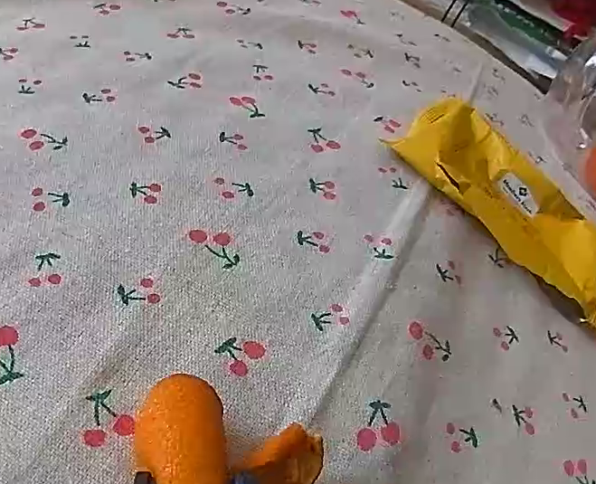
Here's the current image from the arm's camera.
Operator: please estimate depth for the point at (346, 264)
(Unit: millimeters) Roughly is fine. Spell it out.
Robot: one hundred ninety-four millimetres
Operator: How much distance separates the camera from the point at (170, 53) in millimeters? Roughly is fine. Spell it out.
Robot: two hundred fifty-five millimetres
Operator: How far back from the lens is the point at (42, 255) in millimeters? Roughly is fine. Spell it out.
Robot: one hundred fifty-eight millimetres
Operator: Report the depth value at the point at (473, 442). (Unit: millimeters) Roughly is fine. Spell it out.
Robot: one hundred sixty-seven millimetres
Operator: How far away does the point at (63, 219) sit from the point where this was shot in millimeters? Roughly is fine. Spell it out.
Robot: one hundred seventy millimetres
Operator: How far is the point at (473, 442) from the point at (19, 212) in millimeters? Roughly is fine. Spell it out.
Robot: one hundred sixty-six millimetres
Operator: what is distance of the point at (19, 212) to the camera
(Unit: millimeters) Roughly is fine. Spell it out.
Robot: one hundred sixty-seven millimetres
